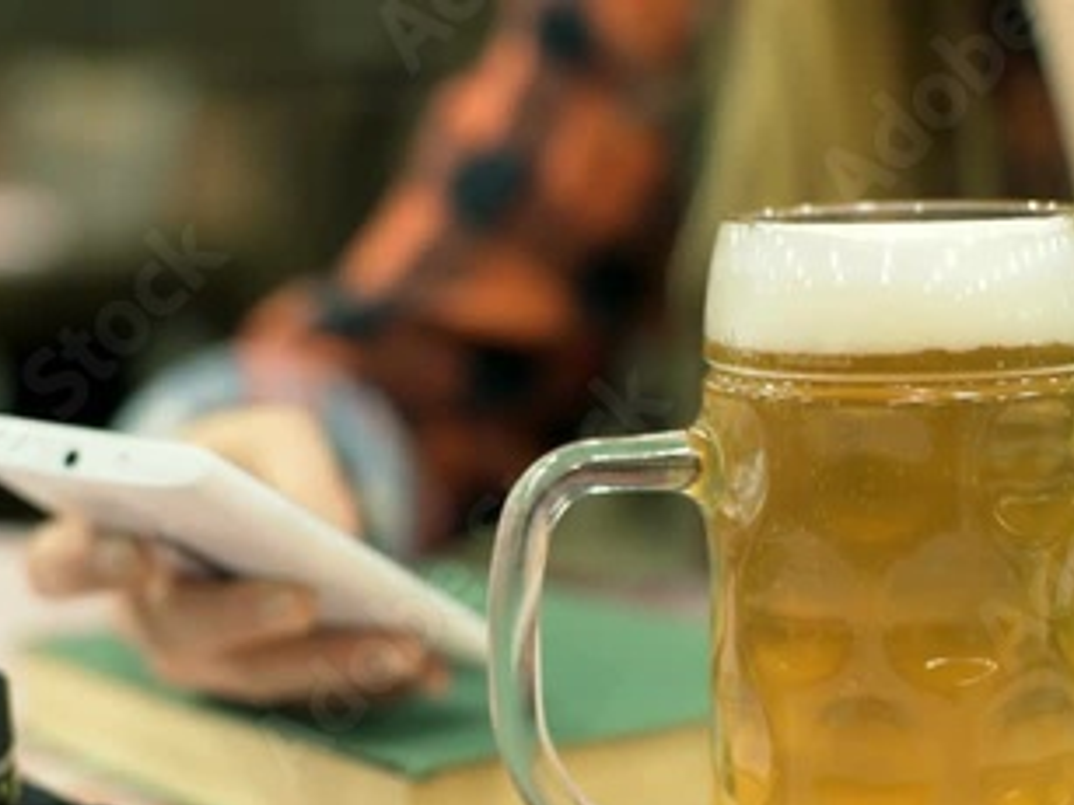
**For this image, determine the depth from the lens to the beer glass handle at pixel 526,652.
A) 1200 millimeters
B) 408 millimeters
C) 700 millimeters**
C

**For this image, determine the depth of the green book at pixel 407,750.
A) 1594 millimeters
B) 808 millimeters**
B

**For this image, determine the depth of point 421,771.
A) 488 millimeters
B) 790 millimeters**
B

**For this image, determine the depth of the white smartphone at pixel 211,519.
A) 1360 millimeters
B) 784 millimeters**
B

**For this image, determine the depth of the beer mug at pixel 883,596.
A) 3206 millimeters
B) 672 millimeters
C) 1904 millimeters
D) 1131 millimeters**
B

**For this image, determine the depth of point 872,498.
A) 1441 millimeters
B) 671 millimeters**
B

